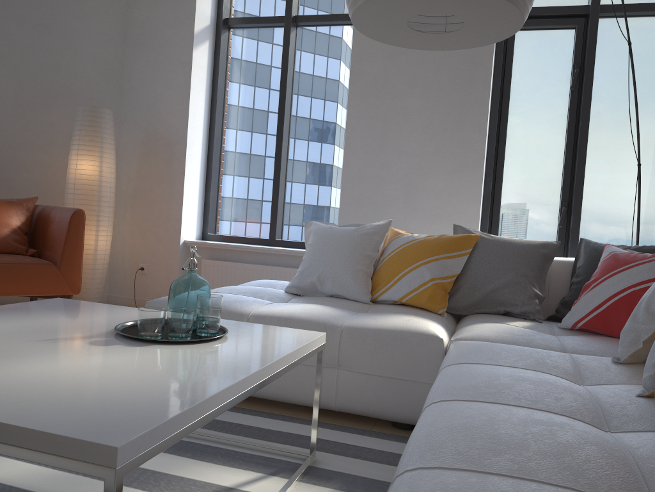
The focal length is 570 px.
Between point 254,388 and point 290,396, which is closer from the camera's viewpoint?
point 254,388

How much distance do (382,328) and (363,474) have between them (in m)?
0.60

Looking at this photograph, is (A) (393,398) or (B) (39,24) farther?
(B) (39,24)

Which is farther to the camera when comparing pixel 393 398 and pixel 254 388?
pixel 393 398

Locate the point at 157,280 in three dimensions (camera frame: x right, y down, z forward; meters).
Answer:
(-1.39, 0.28, 4.62)

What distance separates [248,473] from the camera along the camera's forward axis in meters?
1.77

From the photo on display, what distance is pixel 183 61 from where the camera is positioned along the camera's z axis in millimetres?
4523

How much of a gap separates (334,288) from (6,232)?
214 centimetres

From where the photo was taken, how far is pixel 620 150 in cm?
406

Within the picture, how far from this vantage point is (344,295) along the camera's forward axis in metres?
2.88

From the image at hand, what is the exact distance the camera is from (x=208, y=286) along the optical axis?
5.81ft

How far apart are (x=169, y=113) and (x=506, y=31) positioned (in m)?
3.34

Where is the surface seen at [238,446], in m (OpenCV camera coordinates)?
(-0.31, 0.69, 1.97)

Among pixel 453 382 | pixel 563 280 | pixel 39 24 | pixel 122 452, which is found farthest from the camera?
pixel 39 24

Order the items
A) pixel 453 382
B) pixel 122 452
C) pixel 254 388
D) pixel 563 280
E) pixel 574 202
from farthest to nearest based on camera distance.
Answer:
pixel 574 202 > pixel 563 280 > pixel 453 382 > pixel 254 388 > pixel 122 452

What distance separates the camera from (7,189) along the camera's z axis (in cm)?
436

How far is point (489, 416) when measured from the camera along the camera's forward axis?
3.86ft

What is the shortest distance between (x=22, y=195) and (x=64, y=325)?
3196 mm

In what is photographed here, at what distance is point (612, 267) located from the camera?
2.41 metres

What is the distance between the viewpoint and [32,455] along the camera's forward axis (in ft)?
2.94

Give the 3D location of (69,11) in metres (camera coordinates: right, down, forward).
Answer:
(-2.04, -1.85, 4.48)

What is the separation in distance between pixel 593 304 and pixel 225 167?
3.38m

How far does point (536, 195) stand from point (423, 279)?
75.5 inches
